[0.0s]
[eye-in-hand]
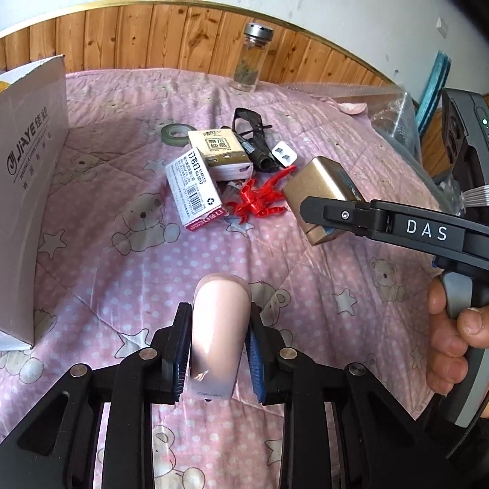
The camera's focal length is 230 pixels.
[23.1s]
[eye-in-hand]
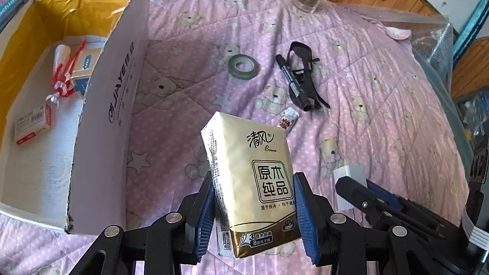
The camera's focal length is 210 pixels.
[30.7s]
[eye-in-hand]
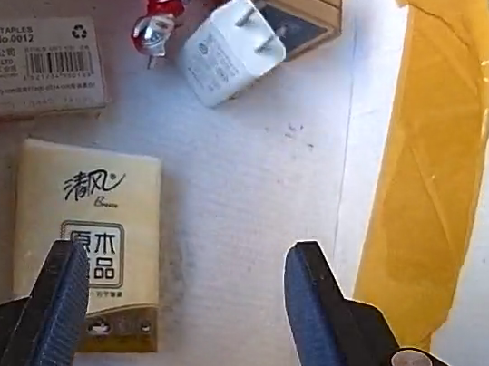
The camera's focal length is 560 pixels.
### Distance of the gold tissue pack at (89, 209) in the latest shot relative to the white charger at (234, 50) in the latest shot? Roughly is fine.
Approximately 8 cm.

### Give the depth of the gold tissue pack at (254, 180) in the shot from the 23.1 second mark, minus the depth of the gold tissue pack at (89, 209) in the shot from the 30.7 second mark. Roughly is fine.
-9 cm.

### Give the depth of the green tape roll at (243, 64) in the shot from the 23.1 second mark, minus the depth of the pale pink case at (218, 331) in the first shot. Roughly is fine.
25 cm.

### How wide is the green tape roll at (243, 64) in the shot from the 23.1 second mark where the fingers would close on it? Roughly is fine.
Approximately 5 cm.

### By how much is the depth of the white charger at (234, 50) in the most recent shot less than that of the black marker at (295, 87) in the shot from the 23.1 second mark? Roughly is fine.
9 cm.

